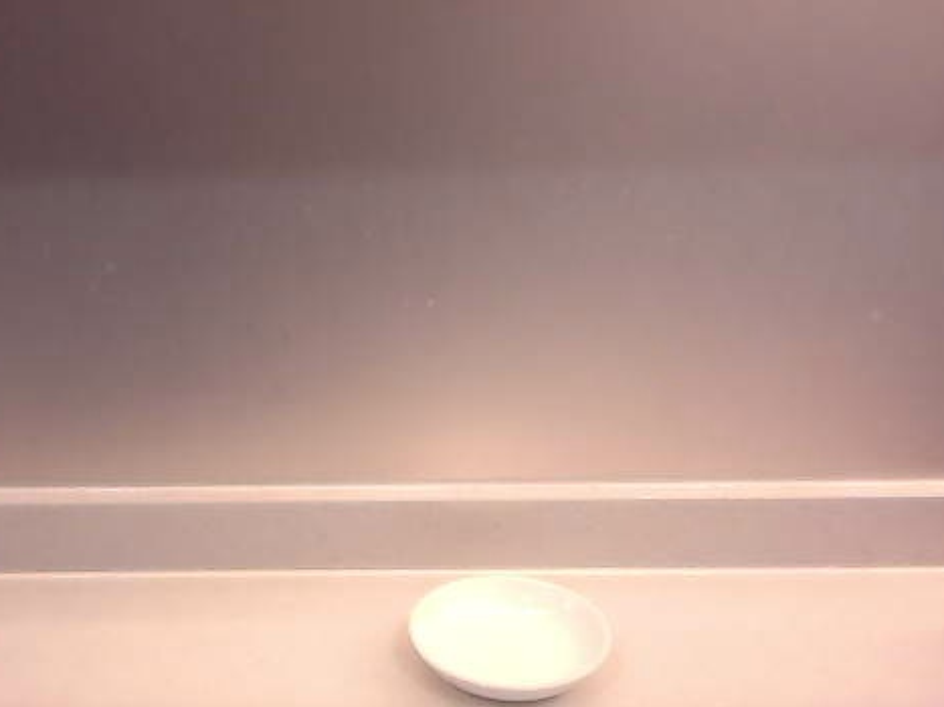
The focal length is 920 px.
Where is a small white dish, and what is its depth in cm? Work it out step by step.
Pixel: (512, 637)
Opposite edges: (409, 638), (613, 638)
Apparent size = 613 - 409 = 204 px
Real size ≈ 10.5 cm
Depth = focal length × real size / apparent size = 920 × 10.5 / 204 = 47.4 cm
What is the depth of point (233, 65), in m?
0.47
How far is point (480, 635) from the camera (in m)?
0.50
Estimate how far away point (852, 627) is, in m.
0.51
